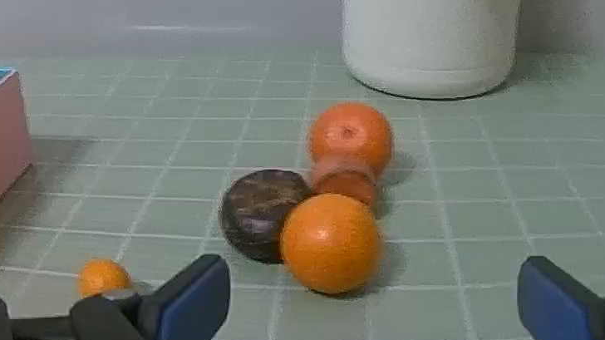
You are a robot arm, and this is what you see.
Input: which is narrower irl: the white thermos jug or the small orange fruit seen at (328, 238)?
Output: small orange fruit
Input: Versus the dark brown round fruit seen at (258, 201), is the white thermos jug closer or farther in camera depth?
Output: farther
Input: The white thermos jug: which way does the small orange fruit seen at (328, 238) have to move to get there, right or left?
Output: right
Input: Determine if the dark brown round fruit seen at (258, 201) sits right or left of the white thermos jug in the picture.
Output: left
